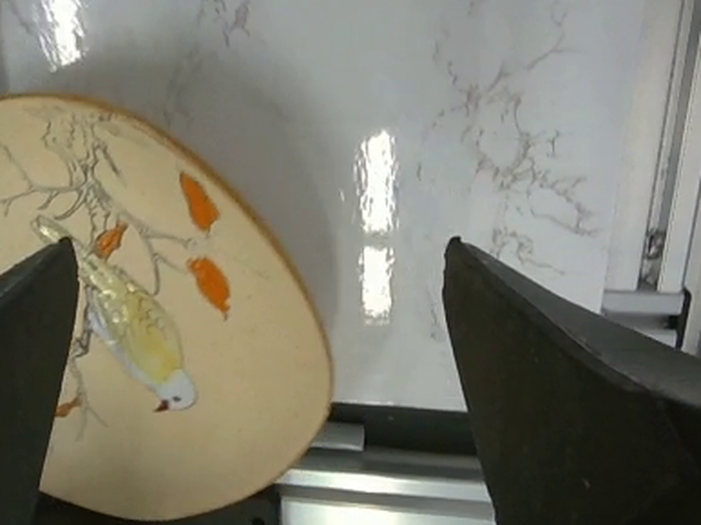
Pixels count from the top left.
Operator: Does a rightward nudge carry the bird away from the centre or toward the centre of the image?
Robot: Toward the centre.
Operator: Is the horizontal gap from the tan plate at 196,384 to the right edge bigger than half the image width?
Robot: Yes.
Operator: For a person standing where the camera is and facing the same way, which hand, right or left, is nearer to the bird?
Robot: Left.
